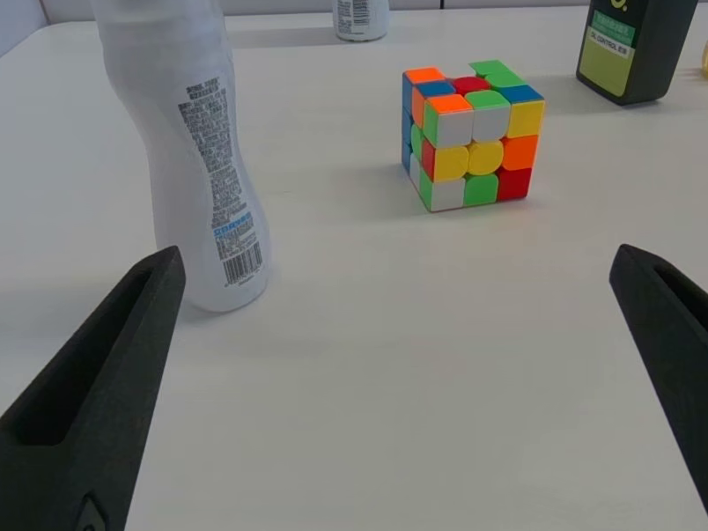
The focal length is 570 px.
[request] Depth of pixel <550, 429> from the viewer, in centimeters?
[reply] 19.6 centimeters
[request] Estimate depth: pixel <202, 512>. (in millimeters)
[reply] 179 millimeters
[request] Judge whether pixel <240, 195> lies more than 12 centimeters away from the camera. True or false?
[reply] true
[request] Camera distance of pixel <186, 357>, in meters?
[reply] 0.231 meters
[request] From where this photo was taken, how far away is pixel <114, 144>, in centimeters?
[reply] 38.3 centimeters
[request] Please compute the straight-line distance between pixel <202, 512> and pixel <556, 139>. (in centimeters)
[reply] 30.1 centimeters
